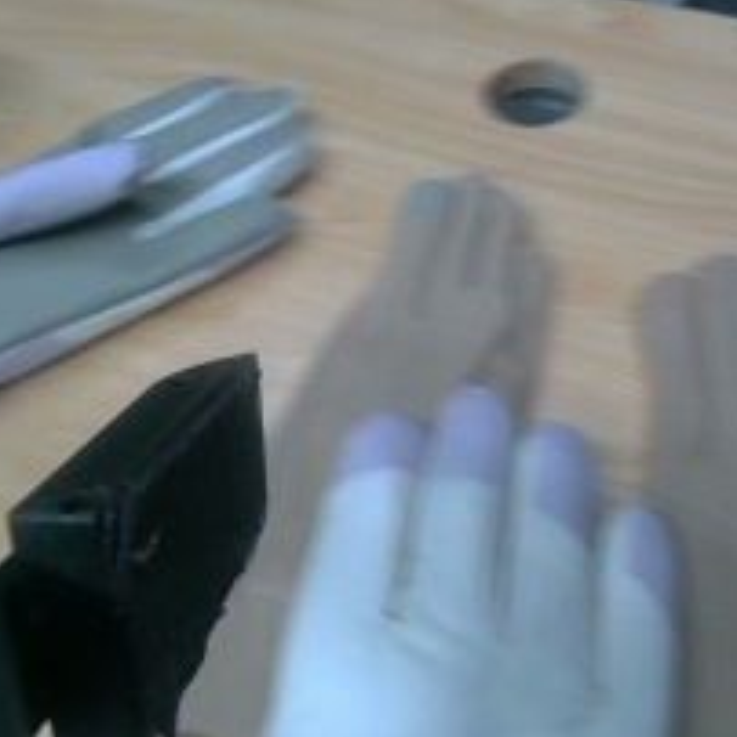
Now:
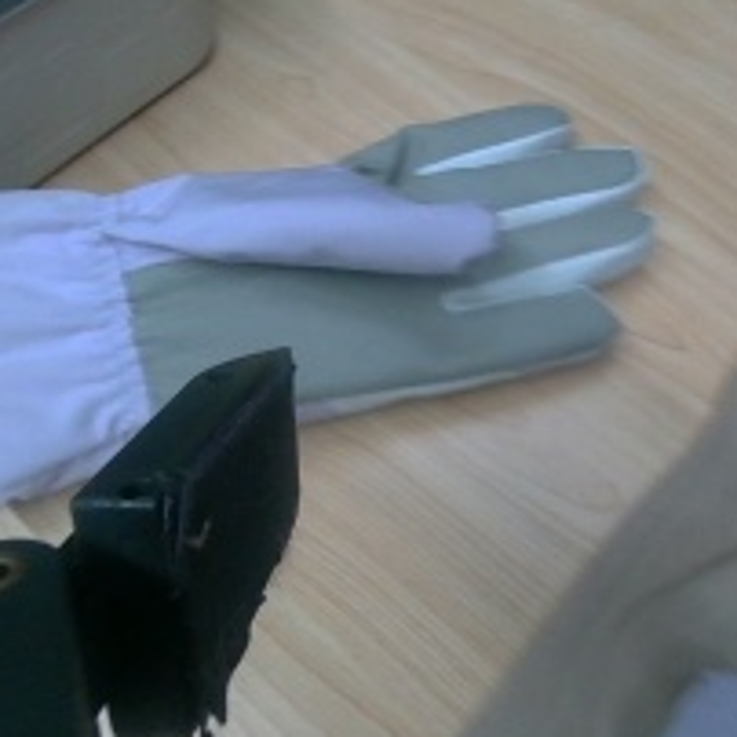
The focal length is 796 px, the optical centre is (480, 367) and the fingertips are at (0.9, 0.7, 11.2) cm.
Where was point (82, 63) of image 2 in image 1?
out of view
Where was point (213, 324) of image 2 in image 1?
out of view
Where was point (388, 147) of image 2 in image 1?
[76, 139]
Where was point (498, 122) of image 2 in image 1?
[170, 98]
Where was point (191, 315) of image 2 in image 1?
out of view
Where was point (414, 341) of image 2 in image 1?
[114, 268]
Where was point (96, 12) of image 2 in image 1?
out of view
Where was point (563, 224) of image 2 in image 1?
[230, 152]
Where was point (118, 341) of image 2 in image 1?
out of view
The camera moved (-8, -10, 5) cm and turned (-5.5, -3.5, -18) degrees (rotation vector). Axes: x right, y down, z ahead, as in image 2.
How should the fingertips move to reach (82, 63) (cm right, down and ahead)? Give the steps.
In image 1: out of view, so can't triangulate
Depth by eye ≈ 29.4 cm
Right of the camera = (x - centre x) * depth / focal length = (82 - 480) * 29.4 / 796 = -14.7 cm
Down from the camera = (y - centre y) * depth / focal length = (63 - 367) * 29.4 / 796 = -11.2 cm
From the fingertips = (right, down, depth) - fingertips = (-14.7, -11.2, 29.4) - (0.9, 0.7, 11.2) = (-15.6, -11.9, 18.2) cm
If I closed now, would that point be between the fingertips? no
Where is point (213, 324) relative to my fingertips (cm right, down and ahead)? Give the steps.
In image 1: out of view, so can't triangulate
Depth by eye ≈ 25.8 cm
Right of the camera = (x - centre x) * depth / focal length = (213 - 480) * 25.8 / 796 = -8.7 cm
Down from the camera = (y - centre y) * depth / focal length = (324 - 367) * 25.8 / 796 = -1.4 cm
From the fingertips = (right, down, depth) - fingertips = (-8.7, -1.4, 25.8) - (0.9, 0.7, 11.2) = (-9.6, -2.1, 14.6) cm
If I closed now, would that point be between the fingertips? no
